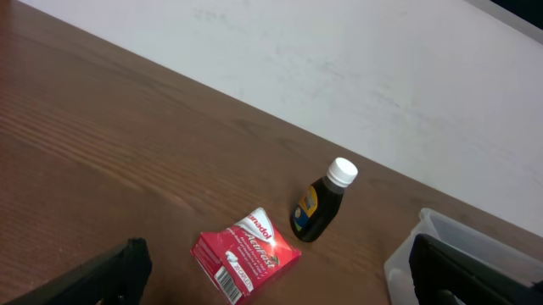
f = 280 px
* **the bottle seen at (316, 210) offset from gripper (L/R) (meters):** right 0.05
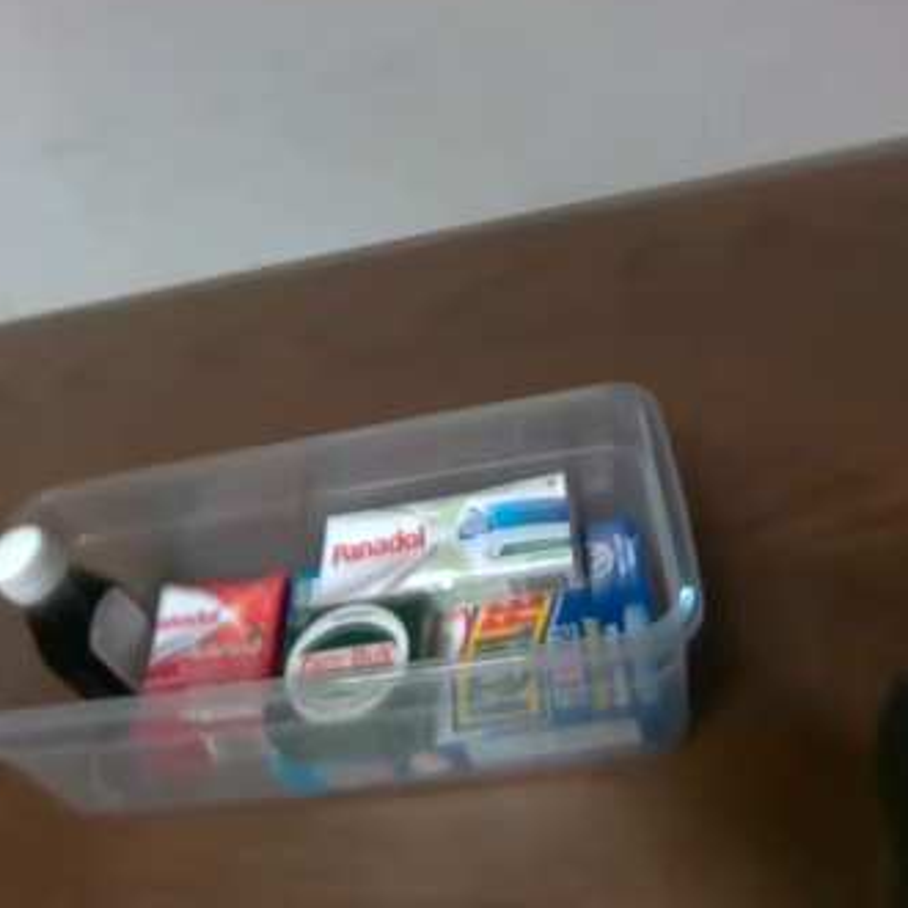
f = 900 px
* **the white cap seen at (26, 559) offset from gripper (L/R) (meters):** left 0.18
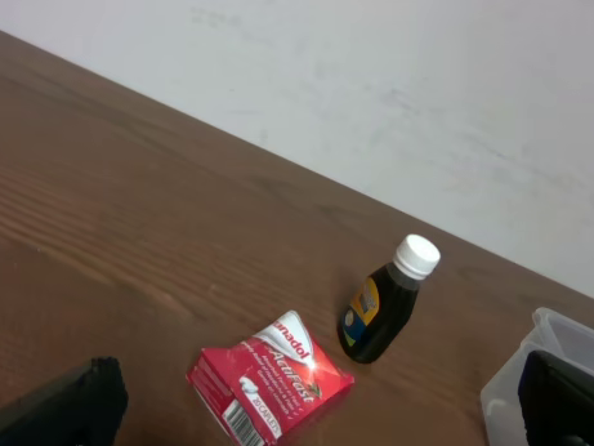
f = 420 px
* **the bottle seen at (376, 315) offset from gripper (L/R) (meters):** right 0.05
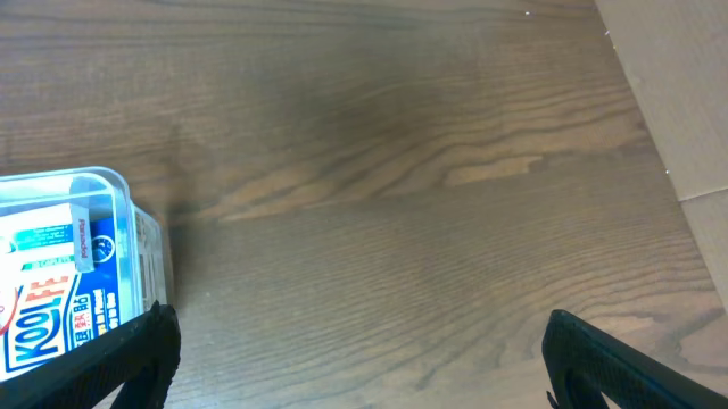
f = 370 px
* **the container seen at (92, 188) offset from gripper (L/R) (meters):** left 0.19
